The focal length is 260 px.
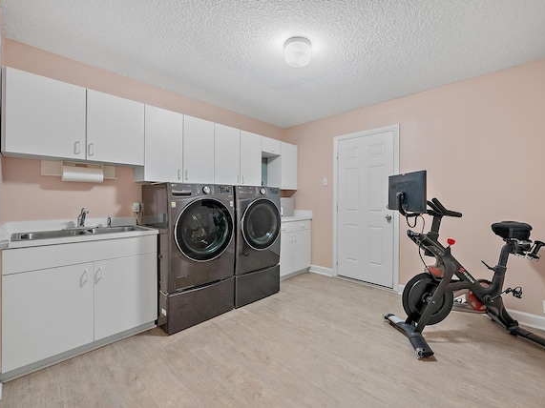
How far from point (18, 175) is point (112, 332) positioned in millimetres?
1479

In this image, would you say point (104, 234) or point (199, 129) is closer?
point (104, 234)

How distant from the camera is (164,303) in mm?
2334

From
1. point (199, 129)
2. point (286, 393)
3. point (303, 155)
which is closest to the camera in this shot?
point (286, 393)

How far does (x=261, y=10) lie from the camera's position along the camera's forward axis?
1.79m

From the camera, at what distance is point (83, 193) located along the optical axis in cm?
248

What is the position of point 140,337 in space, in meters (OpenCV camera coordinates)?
(-1.11, 1.14, 2.25)

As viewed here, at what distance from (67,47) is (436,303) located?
148 inches

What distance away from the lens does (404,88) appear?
2915 millimetres

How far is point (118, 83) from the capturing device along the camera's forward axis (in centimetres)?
271

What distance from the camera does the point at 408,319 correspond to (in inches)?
88.8

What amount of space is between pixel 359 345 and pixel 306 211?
242 cm

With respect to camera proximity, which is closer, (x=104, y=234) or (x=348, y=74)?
(x=104, y=234)

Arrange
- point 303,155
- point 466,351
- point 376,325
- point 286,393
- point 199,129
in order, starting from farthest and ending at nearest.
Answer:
point 303,155
point 199,129
point 376,325
point 466,351
point 286,393

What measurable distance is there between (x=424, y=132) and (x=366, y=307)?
214 cm

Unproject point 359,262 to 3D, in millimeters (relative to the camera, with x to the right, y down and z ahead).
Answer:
(1235, 831, 3620)

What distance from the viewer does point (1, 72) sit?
1894mm

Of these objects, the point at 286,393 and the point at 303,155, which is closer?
the point at 286,393

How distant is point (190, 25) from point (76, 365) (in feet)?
8.52

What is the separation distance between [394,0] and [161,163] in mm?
2376

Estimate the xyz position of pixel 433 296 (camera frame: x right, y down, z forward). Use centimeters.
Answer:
(132, 76, 207)

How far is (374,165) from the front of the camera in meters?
3.45

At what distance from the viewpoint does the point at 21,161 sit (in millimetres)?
2195
